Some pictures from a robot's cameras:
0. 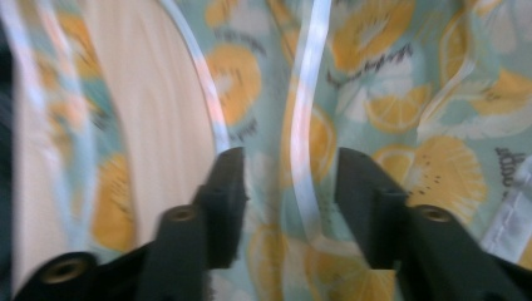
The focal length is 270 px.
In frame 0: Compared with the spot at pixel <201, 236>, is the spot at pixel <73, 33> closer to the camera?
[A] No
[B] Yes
A
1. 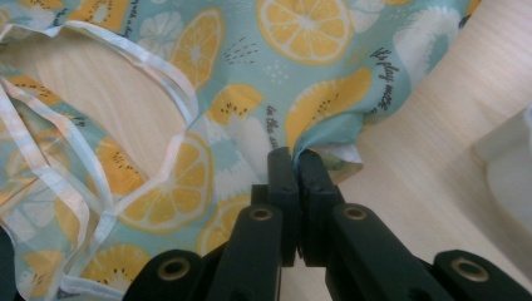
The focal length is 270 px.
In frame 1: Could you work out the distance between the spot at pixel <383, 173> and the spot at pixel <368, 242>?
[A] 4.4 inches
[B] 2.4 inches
A
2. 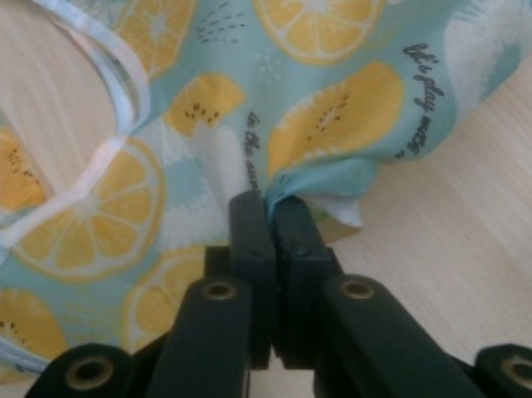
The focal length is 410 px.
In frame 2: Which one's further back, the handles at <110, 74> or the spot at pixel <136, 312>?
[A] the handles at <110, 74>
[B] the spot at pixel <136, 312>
A
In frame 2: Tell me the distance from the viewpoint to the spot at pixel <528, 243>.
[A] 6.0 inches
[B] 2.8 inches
A
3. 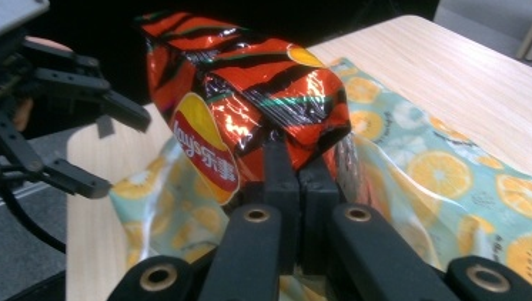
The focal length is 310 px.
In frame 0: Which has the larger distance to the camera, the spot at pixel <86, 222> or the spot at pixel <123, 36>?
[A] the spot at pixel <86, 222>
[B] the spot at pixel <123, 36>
B
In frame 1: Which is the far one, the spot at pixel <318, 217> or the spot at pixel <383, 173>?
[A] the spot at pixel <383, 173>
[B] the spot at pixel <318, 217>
A
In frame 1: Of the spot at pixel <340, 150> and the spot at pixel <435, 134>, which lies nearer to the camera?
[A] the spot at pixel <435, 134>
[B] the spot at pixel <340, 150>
B
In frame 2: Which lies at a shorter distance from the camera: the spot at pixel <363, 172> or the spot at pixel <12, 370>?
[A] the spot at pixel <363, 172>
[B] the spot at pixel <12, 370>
A
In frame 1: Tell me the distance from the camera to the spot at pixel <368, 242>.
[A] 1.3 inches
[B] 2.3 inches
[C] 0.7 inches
B
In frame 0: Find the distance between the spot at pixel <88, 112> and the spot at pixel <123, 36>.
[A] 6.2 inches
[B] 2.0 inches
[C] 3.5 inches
B
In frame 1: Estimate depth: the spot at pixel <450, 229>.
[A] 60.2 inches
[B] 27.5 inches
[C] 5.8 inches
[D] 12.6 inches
C
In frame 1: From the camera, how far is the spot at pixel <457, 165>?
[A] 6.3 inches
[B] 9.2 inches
A
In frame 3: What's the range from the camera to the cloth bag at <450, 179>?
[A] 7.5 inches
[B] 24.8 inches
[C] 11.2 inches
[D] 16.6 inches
C
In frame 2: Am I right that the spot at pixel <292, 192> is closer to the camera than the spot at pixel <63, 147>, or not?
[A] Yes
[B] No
A
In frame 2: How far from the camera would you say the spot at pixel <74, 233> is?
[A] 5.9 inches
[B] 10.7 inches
A
